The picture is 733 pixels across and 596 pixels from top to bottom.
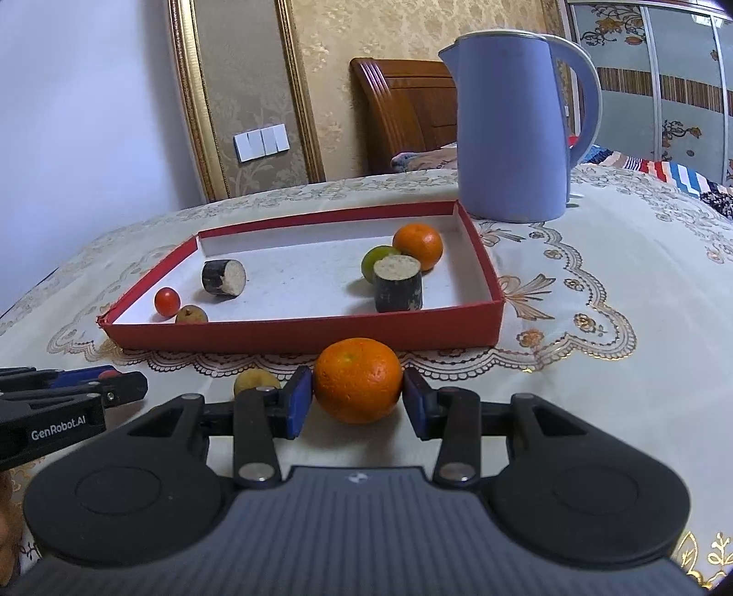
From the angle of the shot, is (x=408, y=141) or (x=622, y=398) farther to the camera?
(x=408, y=141)

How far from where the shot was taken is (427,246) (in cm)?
27.5

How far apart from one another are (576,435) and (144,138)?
3.865ft

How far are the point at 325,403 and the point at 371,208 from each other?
0.266 meters

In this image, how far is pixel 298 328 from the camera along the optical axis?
0.681ft

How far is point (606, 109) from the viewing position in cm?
234.6

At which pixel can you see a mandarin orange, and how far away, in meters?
(357, 379), 0.129 meters

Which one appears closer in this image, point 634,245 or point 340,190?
point 634,245

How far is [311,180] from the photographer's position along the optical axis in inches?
45.21

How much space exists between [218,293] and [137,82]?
971 mm

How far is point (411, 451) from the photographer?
15.2 centimetres

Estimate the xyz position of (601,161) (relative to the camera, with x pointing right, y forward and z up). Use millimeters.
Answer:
(1378, 1464, 725)

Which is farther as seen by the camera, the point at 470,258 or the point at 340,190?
the point at 340,190

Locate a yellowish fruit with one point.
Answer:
[254,382]

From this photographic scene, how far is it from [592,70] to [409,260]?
36.1 cm

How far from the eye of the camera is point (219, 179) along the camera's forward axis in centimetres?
95.0

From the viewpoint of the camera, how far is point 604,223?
332 millimetres

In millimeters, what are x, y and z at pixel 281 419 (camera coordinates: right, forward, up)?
(-21, 91, -37)

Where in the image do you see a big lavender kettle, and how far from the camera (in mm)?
(513, 129), 328 mm

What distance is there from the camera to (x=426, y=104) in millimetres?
1265
